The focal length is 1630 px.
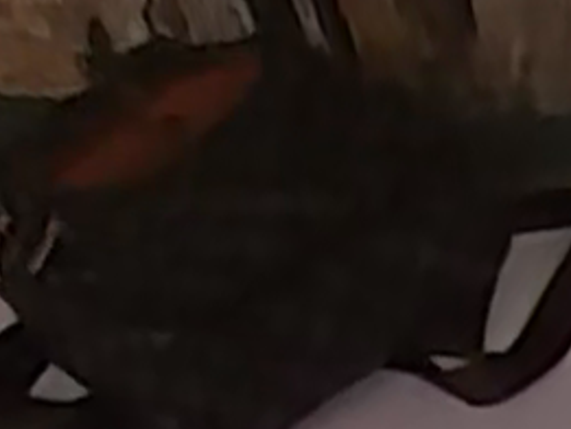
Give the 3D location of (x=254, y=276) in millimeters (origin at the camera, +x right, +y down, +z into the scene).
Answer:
(-16, 33, 864)

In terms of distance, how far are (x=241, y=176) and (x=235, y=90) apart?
7.3 centimetres

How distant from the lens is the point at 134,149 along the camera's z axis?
95.7cm

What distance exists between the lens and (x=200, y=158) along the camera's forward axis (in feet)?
2.999

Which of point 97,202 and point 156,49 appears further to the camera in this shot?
point 156,49

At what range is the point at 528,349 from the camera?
956mm

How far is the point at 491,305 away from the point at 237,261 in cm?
22.6

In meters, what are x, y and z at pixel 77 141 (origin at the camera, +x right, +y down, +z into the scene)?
(-0.127, -0.045, 0.995)

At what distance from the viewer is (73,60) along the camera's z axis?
1.064m

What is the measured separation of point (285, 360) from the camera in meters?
0.884

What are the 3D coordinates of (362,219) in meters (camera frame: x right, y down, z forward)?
(0.041, 0.003, 0.868)

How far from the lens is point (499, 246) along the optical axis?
3.334 feet

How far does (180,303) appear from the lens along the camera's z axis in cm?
86.2

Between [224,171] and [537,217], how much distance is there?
23.1cm

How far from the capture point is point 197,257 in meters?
0.870

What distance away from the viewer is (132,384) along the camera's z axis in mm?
889

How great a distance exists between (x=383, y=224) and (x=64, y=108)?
0.844 feet

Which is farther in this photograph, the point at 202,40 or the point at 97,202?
the point at 202,40

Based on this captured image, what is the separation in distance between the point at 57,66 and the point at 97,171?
12.9 cm

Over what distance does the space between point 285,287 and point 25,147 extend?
238mm
